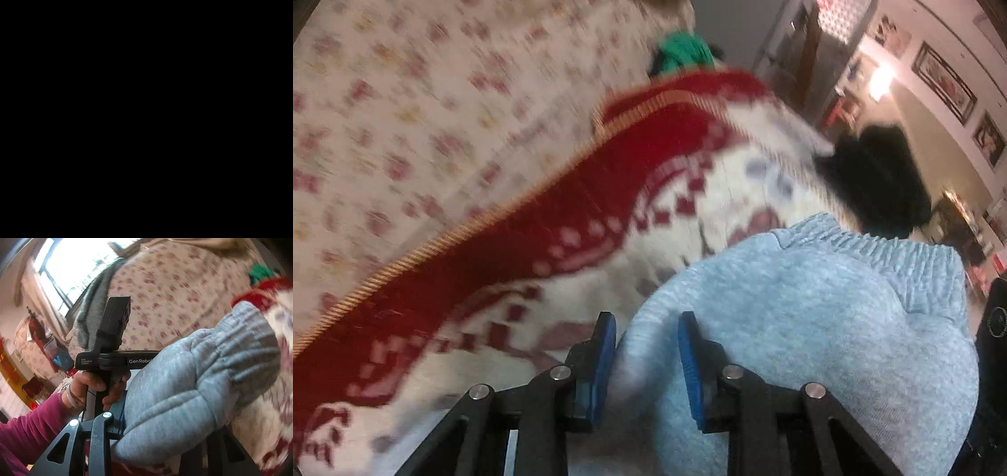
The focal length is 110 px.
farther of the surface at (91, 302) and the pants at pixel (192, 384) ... The surface at (91, 302)
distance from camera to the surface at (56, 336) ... 37.5 in
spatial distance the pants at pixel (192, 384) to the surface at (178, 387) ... 0.4 in
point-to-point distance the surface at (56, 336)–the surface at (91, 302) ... 29.4 in
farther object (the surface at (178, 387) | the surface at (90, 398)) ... The surface at (90, 398)
